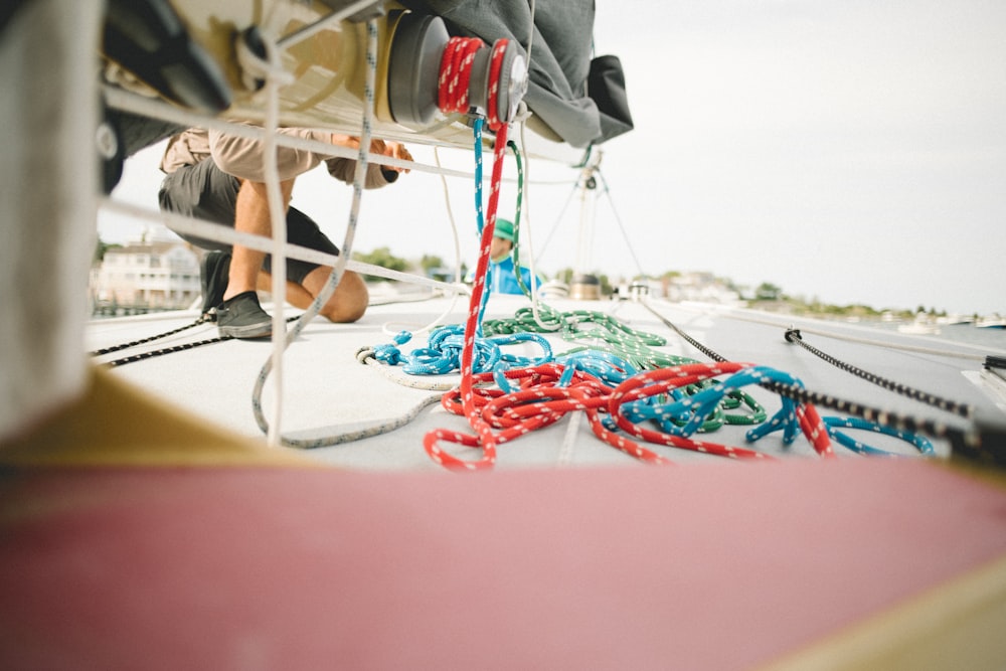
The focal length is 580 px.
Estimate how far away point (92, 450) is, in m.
0.581
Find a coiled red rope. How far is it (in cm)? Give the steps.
Pixel: (589, 401)
Opposite edges: (432, 432), (818, 416)
Apparent size = sqrt((818 - 432)^2 + (432 - 416)^2) = 386 px
True size: about 70.1 cm
Depth = focal length * true size / apparent size = 580 * 70.1 / 386 = 105.3 cm
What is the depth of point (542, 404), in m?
1.067
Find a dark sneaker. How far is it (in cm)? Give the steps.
Pixel: (213, 279)
Opposite edges: (204, 314), (218, 252)
Apparent size = sqrt((218 - 204)^2 + (314 - 252)^2) = 64 px
True size: about 25.4 cm
Depth = focal length * true size / apparent size = 580 * 25.4 / 64 = 230.2 cm
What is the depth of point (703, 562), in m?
0.554
